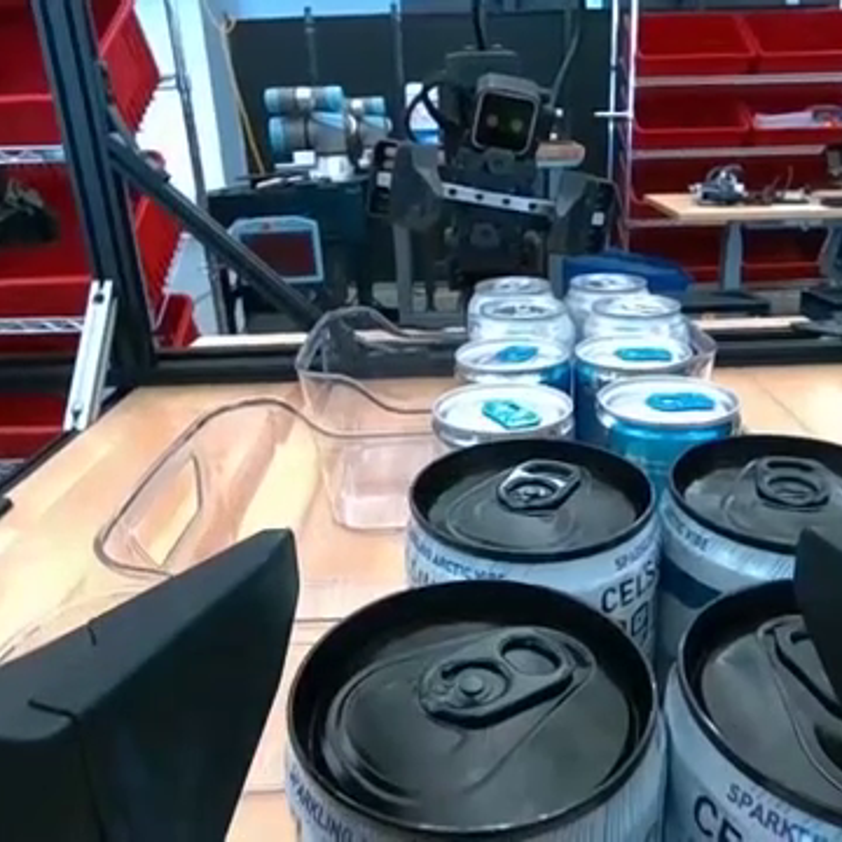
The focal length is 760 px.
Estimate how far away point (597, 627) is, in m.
0.131
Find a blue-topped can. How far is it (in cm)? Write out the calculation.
Pixel: (497, 361)
Opposite edges: (456, 356), (568, 366)
Size in the image = √((568 − 456)² + (366 − 356)²) = 112 px
Real size ≈ 5.1 cm
Distance = focal length × real size ÷ size in the image = 760 × 5.1 ÷ 112 = 34.6 cm
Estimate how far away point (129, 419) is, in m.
0.670
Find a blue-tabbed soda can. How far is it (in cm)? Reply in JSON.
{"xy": [663, 412], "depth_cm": 27.4}
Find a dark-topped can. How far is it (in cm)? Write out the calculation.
Pixel: (475, 726)
Opposite edges: (288, 712), (658, 712)
Size in the image = 658 − 288 = 370 px
Real size ≈ 5.8 cm
Distance = focal length × real size ÷ size in the image = 760 × 5.8 ÷ 370 = 11.9 cm
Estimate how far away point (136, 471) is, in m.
0.561
